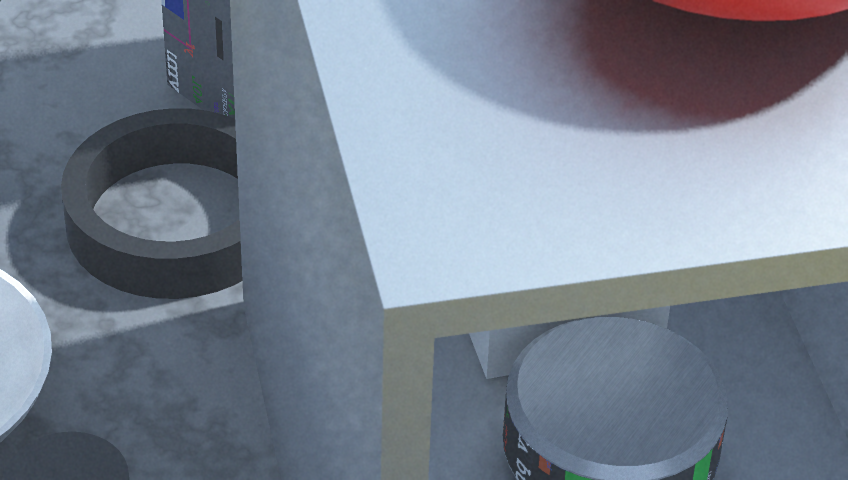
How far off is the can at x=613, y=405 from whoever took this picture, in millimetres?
836 millimetres
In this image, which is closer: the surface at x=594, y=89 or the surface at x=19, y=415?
The surface at x=594, y=89
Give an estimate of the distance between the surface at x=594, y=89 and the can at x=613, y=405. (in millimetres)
258 millimetres
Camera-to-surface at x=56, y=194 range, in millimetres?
983 millimetres
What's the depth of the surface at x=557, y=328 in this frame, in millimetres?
864 millimetres
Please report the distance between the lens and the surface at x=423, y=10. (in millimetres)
625 millimetres
